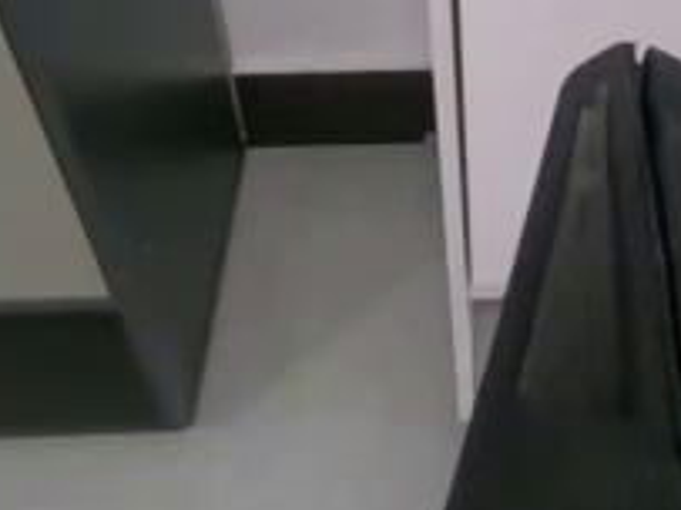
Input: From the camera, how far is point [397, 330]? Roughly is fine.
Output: 69 centimetres
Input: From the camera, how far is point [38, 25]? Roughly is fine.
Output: 46 centimetres
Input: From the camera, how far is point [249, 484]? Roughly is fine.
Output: 65 centimetres
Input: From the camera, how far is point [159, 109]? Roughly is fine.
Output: 60 centimetres
